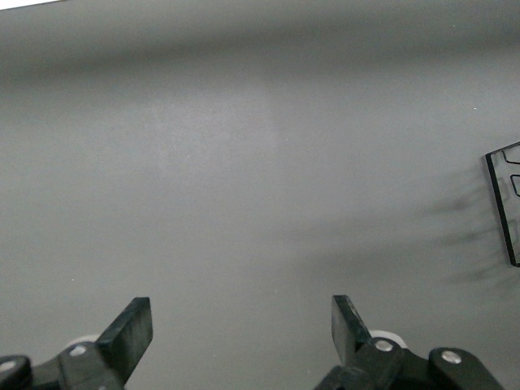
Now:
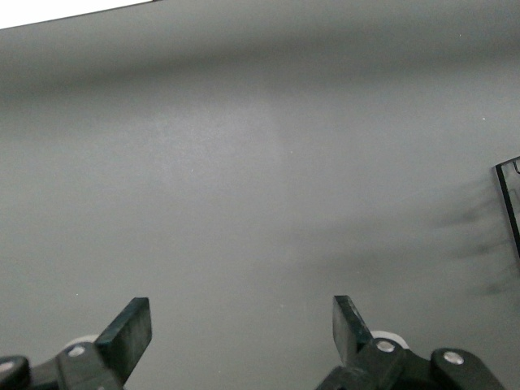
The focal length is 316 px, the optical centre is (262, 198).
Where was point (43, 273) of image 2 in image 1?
[38, 258]
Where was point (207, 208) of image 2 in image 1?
[203, 194]
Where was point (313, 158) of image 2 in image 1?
[307, 145]
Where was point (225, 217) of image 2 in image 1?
[220, 203]
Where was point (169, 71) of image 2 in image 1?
[165, 57]
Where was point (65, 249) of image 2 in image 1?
[60, 235]
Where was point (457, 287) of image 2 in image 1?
[446, 273]
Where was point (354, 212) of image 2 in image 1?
[348, 199]
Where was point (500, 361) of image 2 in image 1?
[486, 344]
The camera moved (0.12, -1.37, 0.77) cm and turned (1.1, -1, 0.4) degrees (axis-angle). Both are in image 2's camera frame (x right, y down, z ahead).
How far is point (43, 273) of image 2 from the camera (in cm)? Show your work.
Match in image 1: (38, 258)
Lens distortion: small
With the camera's turn undone = (38, 258) rotated by (-1.1, 1, -0.4) degrees = (46, 265)
Parallax in y = 265 − 273 = -8 px, too small to triangulate
Depth by eye ≈ 61.6 cm
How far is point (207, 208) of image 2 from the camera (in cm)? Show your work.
Match in image 1: (203, 194)
Lens distortion: small
With the camera's turn undone = (203, 194) rotated by (-1.1, 1, -0.4) degrees = (209, 200)
Parallax in y = 200 − 208 = -8 px, too small to triangulate
Depth by eye ≈ 59.2 cm
